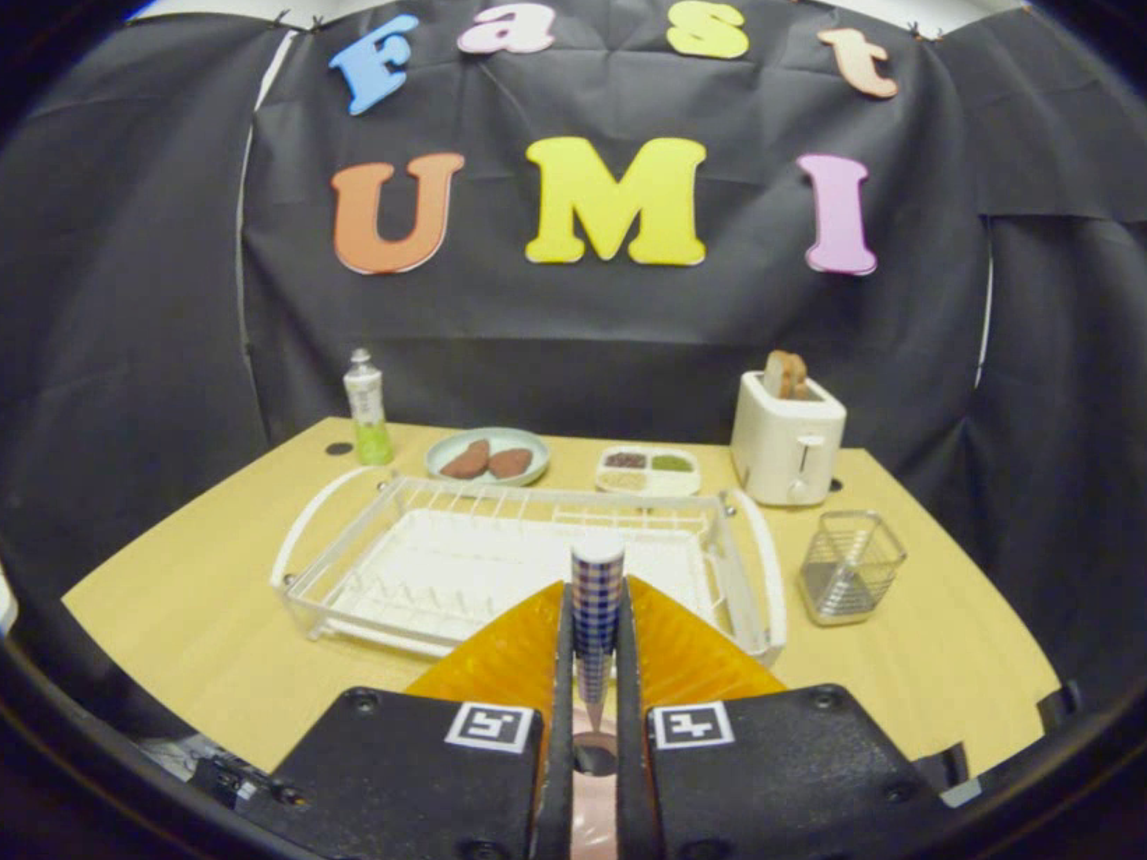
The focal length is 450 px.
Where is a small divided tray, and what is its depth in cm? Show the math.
Pixel: (647, 469)
Opposite edges: (596, 469), (698, 473)
Size in the image = √((698 − 596)² + (473 − 469)²) = 102 px
Physical size ≈ 15.7 cm
Distance from the camera = focal length × physical size ÷ size in the image = 450 × 15.7 ÷ 102 = 69.3 cm
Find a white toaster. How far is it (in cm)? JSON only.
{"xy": [788, 441], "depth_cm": 56.7}
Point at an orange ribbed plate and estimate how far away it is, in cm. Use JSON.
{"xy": [690, 659], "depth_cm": 8.5}
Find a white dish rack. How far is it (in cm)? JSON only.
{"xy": [516, 561], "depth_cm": 44.9}
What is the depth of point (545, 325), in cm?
87.4
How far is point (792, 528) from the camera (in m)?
0.527
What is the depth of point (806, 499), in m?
0.575
